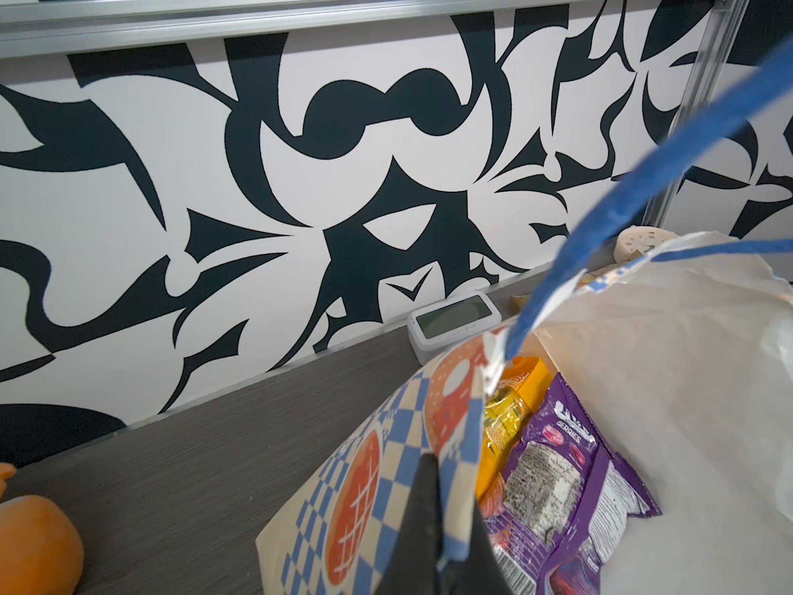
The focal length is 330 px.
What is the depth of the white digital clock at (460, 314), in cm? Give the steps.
Physical size ≈ 14.0 cm
Edges: (411, 341), (489, 299)
Size in pixels = sqrt((489 - 411)^2 + (341 - 299)^2) = 89 px
Distance from the camera = focal length * physical size / size in pixels = 330 * 14.0 / 89 = 51.9 cm
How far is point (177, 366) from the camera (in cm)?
47.1
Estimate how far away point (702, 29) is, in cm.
60.7
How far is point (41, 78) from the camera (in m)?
0.286
